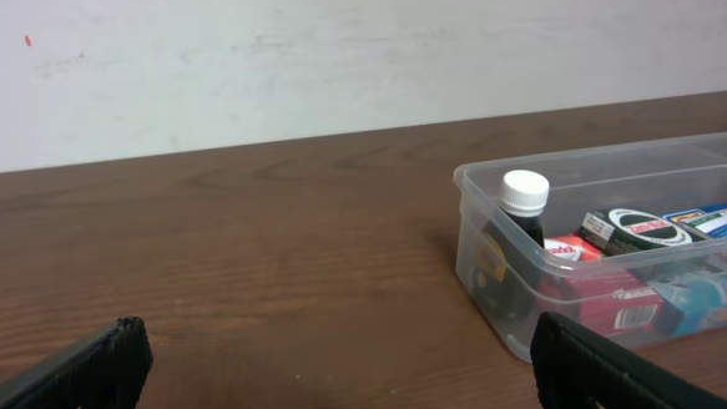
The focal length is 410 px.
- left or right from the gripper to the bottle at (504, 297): Right
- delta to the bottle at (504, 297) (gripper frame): 4.8 inches to the right / 4.7 inches down / 6.0 inches forward
